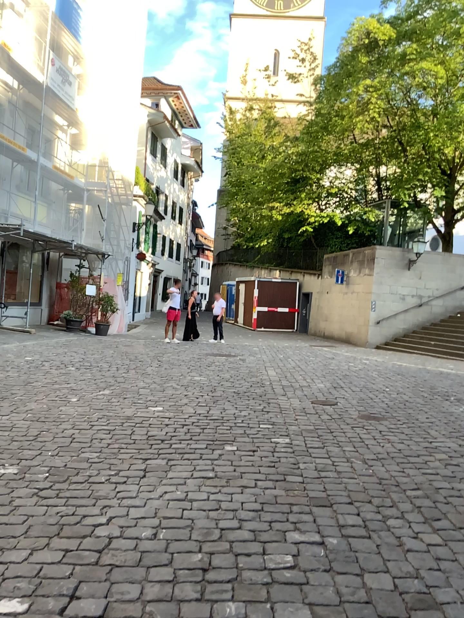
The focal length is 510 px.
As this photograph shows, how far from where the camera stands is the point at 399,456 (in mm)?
4336

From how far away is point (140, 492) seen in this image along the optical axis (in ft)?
10.8

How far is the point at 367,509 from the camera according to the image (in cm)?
320

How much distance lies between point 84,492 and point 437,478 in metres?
2.54

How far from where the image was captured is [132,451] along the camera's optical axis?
13.6ft

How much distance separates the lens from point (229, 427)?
4.97 m

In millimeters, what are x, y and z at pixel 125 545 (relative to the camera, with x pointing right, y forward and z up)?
(-529, 2580, -1222)

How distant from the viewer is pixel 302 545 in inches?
105

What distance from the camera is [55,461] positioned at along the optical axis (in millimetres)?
3822

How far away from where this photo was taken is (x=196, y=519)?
115 inches

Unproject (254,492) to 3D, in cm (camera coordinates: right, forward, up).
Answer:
(15, 337, -125)

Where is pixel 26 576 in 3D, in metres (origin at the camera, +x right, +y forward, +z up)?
(-0.91, 2.28, -1.22)

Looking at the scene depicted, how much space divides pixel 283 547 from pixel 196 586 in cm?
57

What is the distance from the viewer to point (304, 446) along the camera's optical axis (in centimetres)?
447
